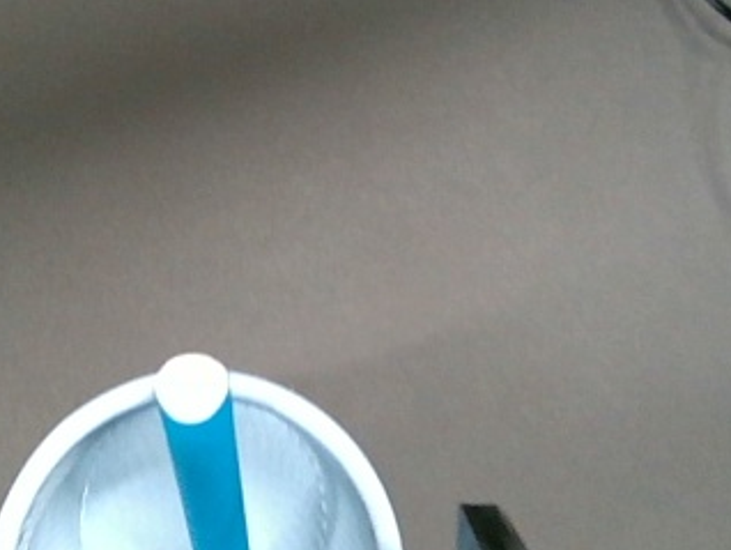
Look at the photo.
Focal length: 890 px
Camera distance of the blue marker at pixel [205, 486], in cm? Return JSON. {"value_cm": 19.2}
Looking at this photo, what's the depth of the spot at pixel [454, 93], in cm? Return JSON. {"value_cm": 32.0}
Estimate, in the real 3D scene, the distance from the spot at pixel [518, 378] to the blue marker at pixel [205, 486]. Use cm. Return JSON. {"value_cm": 14.6}
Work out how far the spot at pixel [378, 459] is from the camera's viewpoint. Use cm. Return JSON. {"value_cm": 29.8}
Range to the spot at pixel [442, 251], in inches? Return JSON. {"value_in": 12.3}
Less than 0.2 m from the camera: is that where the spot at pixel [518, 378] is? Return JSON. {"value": false}
